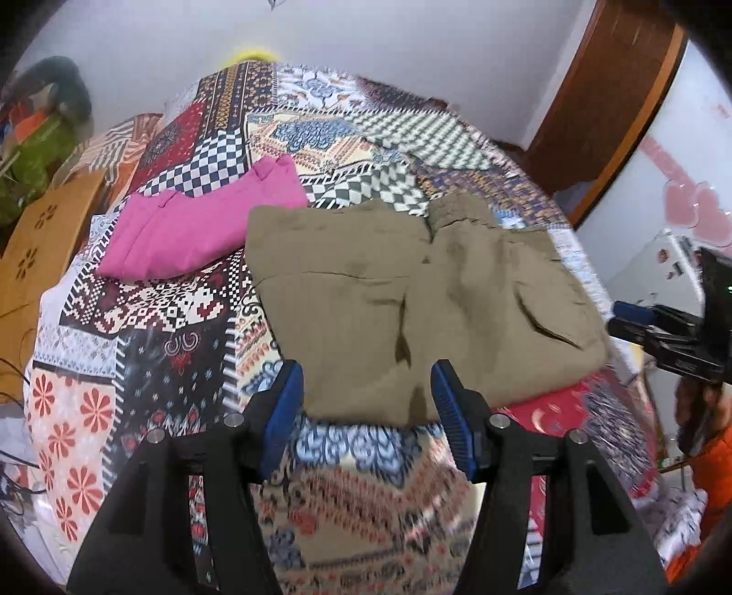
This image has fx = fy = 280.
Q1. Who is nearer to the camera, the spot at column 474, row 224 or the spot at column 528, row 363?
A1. The spot at column 528, row 363

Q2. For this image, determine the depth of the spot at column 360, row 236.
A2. 22 centimeters

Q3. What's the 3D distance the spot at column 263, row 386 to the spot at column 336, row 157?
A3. 30 centimeters

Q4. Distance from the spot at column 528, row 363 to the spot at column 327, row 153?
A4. 34 centimeters

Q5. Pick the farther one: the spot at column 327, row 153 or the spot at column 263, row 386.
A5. The spot at column 327, row 153

